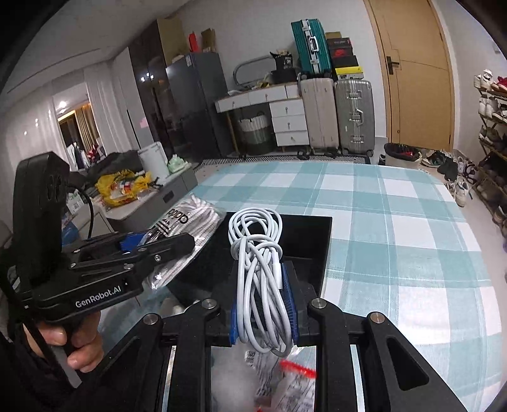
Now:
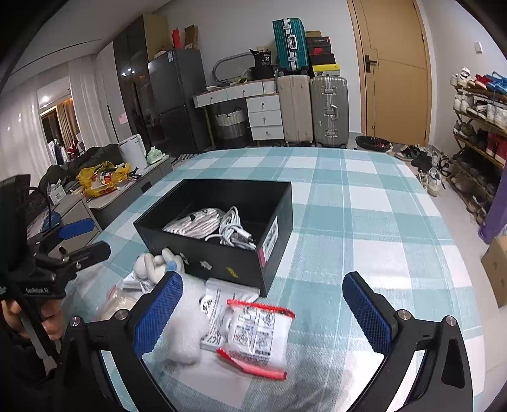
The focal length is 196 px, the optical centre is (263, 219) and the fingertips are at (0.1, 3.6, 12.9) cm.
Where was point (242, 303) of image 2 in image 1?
[295, 367]
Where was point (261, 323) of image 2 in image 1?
[309, 395]
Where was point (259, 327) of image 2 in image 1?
[305, 399]
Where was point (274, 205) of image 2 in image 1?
[322, 251]
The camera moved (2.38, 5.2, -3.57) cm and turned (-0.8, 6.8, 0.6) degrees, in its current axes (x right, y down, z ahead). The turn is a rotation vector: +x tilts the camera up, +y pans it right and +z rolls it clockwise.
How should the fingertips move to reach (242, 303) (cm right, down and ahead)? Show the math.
In image 1: (295, 367)
Lens distortion: too large to triangulate
Estimated depth ≈ 16.4 cm
Right of the camera ≈ -1.9 cm
Down from the camera ≈ 7.6 cm
Offset = (right, down, depth) - fingertips = (-1.9, 7.6, 16.4) - (0.1, 3.6, 12.9) = (-2.0, 4.0, 3.5) cm
Would closing now pinch that exact spot? no
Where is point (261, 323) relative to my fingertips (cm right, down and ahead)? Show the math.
In image 1: (309, 395)
Lens distortion: too large to triangulate
Estimated depth ≈ 14.4 cm
Right of the camera ≈ -0.1 cm
Down from the camera ≈ 8.5 cm
Offset = (right, down, depth) - fingertips = (-0.1, 8.5, 14.4) - (0.1, 3.6, 12.9) = (-0.2, 4.9, 1.5) cm
Would closing now pinch that exact spot? no
